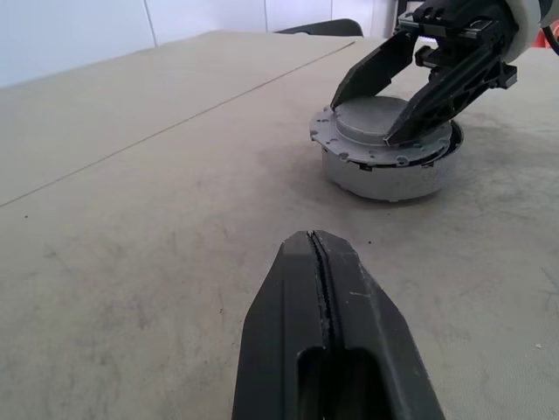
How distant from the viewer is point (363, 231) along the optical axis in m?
0.180

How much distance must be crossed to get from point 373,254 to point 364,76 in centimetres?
13.1

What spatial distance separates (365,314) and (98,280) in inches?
5.77

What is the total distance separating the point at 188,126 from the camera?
1.029 ft

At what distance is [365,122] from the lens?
0.207m

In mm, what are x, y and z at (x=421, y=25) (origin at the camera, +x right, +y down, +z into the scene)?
(86, -115, 208)

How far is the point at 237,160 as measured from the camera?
0.254 m

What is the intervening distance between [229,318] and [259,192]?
9.4 cm

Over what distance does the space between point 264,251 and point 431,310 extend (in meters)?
0.080

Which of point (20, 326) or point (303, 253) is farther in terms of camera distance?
point (20, 326)

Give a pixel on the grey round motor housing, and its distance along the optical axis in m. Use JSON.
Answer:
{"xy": [384, 179], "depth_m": 0.192}

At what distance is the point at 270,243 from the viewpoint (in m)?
0.178

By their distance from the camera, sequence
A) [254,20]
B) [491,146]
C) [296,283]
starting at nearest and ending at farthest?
[296,283]
[491,146]
[254,20]

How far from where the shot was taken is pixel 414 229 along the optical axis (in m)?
0.179

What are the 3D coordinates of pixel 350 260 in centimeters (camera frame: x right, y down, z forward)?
(1.5, 1.0, 7.5)

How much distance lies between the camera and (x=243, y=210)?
20.3cm

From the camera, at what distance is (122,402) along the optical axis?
0.386 ft

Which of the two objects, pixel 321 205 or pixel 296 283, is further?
pixel 321 205
